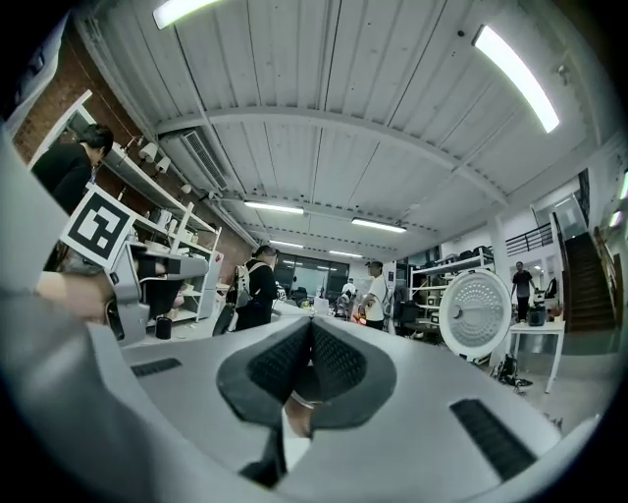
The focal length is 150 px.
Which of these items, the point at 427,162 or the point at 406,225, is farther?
the point at 406,225

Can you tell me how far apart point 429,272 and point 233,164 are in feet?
15.604

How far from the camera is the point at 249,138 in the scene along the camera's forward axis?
1.694 m

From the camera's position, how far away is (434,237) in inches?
122.22

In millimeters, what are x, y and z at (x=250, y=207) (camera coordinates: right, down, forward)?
(-1634, -984, 3634)

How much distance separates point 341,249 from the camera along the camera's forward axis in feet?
15.946

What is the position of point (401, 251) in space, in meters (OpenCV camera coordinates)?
(3.002, 0.220, 4.588)

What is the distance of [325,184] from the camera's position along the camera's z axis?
97.04 inches

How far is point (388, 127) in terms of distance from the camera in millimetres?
1275

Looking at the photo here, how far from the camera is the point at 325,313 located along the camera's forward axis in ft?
12.446

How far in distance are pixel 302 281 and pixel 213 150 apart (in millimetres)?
4625

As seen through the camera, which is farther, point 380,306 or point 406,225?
point 406,225

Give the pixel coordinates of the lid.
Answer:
[475,313]

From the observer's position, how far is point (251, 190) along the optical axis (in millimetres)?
2909

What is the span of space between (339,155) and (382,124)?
0.707 metres

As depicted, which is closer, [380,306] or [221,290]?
[380,306]

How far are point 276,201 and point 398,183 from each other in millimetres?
2424

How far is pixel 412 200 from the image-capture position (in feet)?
7.746
